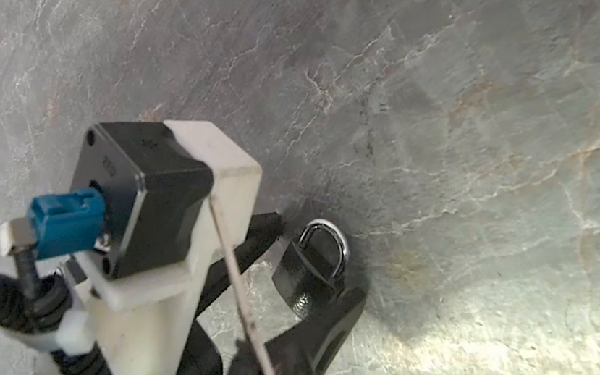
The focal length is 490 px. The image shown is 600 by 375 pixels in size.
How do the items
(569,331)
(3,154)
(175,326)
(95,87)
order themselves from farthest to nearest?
(3,154)
(95,87)
(569,331)
(175,326)

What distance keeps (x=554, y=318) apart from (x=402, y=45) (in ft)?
0.355

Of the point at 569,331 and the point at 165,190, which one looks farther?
the point at 569,331

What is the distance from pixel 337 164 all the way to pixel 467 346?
87mm

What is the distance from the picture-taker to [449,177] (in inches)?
7.93

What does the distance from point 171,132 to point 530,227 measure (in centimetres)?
13.1

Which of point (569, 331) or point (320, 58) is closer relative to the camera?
point (569, 331)

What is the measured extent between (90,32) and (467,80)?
30.3cm

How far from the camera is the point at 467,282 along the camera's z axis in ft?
0.680

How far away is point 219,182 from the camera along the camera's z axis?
0.135m

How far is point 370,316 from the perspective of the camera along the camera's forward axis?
0.795 feet

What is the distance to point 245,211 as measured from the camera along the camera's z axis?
0.147 m

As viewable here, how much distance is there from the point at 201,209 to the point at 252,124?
0.446ft

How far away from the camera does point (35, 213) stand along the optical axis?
12.4cm

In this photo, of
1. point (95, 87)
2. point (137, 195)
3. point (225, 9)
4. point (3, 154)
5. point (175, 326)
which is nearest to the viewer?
point (137, 195)

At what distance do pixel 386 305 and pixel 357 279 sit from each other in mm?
17

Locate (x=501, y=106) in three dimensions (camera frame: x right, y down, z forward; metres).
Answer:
(0.073, -0.029, 0.182)

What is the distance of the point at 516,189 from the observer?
18.6 centimetres

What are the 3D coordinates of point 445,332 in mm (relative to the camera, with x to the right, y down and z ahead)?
(59, 54, 219)

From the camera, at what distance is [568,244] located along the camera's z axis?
0.179 metres

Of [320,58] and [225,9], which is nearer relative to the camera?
[320,58]

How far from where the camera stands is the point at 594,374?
186mm

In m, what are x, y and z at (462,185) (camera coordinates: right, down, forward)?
(0.063, -0.002, 0.198)
